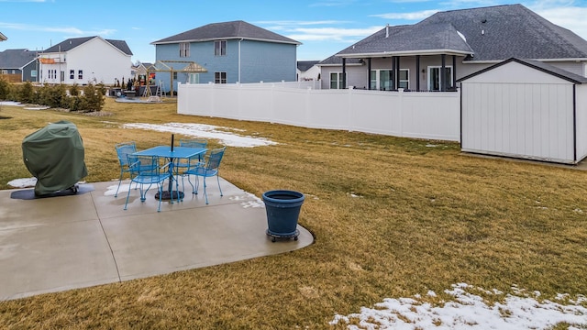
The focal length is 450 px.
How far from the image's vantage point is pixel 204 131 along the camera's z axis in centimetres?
1977

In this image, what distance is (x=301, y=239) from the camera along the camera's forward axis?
6285 millimetres

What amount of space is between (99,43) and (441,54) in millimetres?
50833

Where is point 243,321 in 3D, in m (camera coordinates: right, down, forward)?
(-0.45, 1.41, 4.08)

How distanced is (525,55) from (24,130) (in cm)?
2327

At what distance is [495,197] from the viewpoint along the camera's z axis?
8961mm

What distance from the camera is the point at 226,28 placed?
42688 millimetres

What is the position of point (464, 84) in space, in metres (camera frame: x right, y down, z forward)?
(5.27, -2.47, 13.91)

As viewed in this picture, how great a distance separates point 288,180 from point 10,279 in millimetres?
6092

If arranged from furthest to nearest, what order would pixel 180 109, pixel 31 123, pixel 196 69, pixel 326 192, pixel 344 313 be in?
1. pixel 196 69
2. pixel 180 109
3. pixel 31 123
4. pixel 326 192
5. pixel 344 313

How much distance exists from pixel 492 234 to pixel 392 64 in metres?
22.0

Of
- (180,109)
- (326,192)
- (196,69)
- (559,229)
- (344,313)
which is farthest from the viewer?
(196,69)

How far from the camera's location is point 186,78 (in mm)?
44938

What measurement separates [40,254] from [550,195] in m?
9.06

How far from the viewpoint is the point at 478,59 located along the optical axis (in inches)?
968

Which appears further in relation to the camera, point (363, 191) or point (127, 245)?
point (363, 191)

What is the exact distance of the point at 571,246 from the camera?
6254 millimetres

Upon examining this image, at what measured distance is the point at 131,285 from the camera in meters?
4.73

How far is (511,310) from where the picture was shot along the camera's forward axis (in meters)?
4.41

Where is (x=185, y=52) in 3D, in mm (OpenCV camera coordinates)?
(-10716, -11172, 44938)

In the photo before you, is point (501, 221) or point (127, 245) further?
point (501, 221)

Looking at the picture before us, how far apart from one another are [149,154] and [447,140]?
12147 millimetres

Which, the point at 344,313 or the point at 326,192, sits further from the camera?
the point at 326,192
